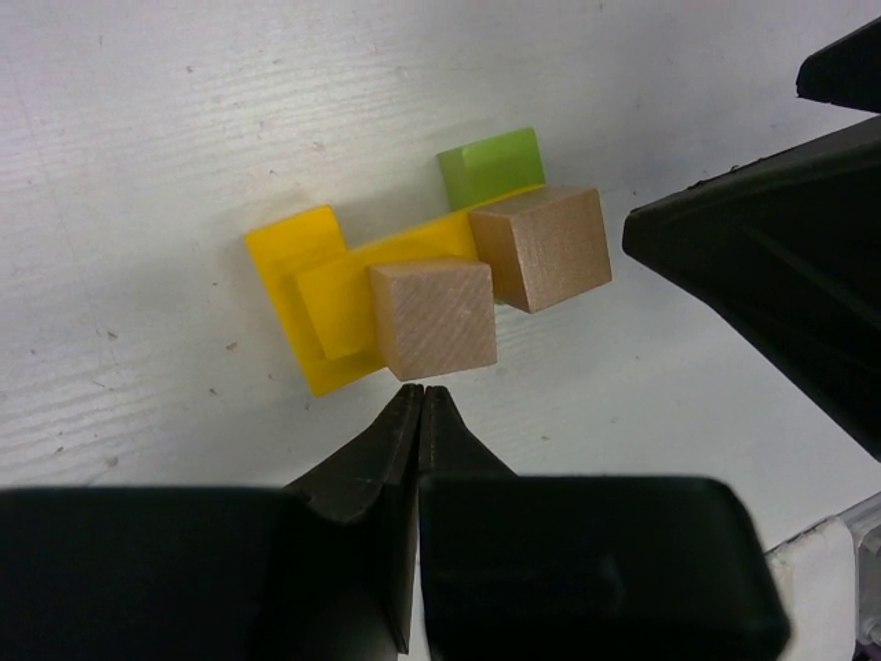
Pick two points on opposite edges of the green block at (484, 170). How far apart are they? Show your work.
Physical size ≈ 3.2 cm
Edge pixels: (445, 182), (540, 154)
Size in the image = √((540 − 445)² + (182 − 154)²) = 99 px
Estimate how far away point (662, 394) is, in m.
0.245
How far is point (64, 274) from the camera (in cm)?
14.9
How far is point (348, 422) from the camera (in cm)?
18.7
